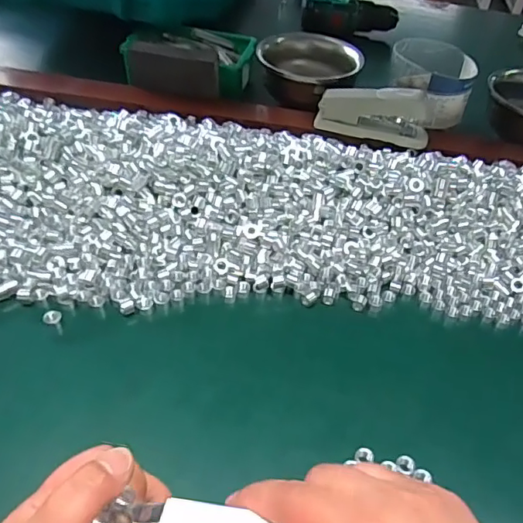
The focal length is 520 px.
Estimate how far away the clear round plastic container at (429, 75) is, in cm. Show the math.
Edge pixels: (433, 39), (434, 129)
Physical size ≈ 10.8 cm
Size in pixels = √((434 − 433)² + (129 − 39)²) = 90 px
Depth = focal length × physical size / size in pixels = 520 × 10.8 / 90 = 62.4 cm
